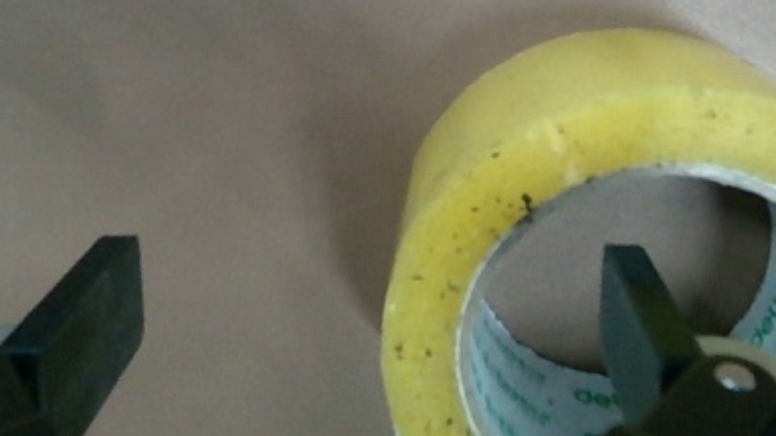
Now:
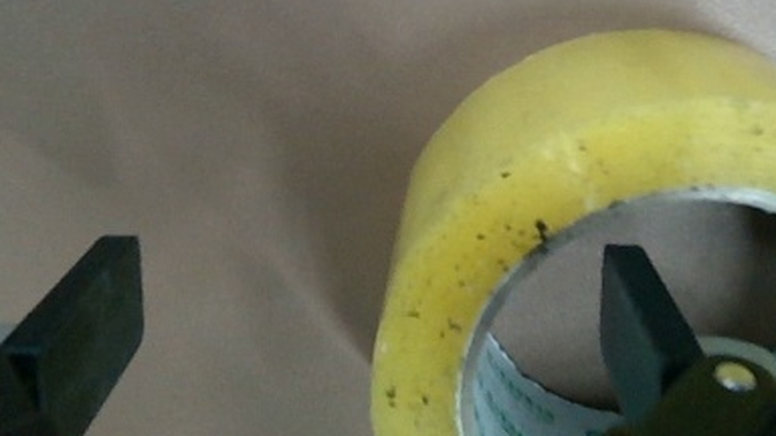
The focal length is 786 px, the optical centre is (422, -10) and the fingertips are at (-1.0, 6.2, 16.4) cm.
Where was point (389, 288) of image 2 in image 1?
[396, 255]
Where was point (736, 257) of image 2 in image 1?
[706, 231]
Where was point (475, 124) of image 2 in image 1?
[470, 112]
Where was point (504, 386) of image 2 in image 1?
[499, 349]
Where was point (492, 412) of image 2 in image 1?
[488, 369]
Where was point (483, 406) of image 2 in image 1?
[480, 363]
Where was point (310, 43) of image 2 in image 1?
[320, 43]
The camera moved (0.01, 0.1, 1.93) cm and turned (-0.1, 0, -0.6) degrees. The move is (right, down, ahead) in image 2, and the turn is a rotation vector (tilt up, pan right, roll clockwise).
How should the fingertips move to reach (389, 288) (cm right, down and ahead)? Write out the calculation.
Same point in image 1: (396, 255)
Lens distortion: small
With the camera's turn undone = (396, 255) rotated by (0.1, 0, 0.6) degrees = (393, 253)
Shift in y = 253 − 288 = -35 px
Pixels from centre = 253 − (-10) = 263 px
Depth = (focal length × move down − pixels from centre × move ahead) / shift = (786 × 0.1 − 263 × 1.93) / (-35) = (78.6 − 507.59) / (-35) = -428.99 / (-35) = 12.3 cm
Right of the camera = (x − centre x) × depth / focal length = (389 − 422) × 12.3 / 786 = -0.5 cm
Down from the camera = (y − centre y) × depth / focal length = (288 − (-10)) × 12.3 / 786 = 4.7 cm
Offset = (right, down, depth) − fingertips = (-0.5, 4.7, 12.3) − (-1.0, 6.2, 16.4) = (0.5, -1.5, -4.1) cm
If I closed now, would that point be between the fingertips? no
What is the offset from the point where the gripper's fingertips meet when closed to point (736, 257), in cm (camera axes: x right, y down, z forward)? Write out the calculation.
Same point in image 1: (706, 231)
Lens distortion: small
With the camera's turn undone = (706, 231) rotated by (0.1, 0, 0.6) degrees = (703, 232)
Shift in x = 703 − 736 = -33 px
Pixels from centre = 703 − 422 = 281 px
Depth = (focal length × move right − pixels from centre × move ahead) / shift = (786 × 0.01 − 281 × 1.93) / (-33) = (7.86 − 542.33) / (-33) = -534.47 / (-33) = 16.2 cm
Right of the camera = (x − centre x) × depth / focal length = (736 − 422) × 16.2 / 786 = 6.5 cm
Down from the camera = (y − centre y) × depth / focal length = (257 − (-10)) × 16.2 / 786 = 5.5 cm
Offset = (right, down, depth) − fingertips = (6.5, 5.5, 16.2) − (-1.0, 6.2, 16.4) = (7.5, -0.7, -0.2) cm
If I closed now, would that point be between the fingertips? no
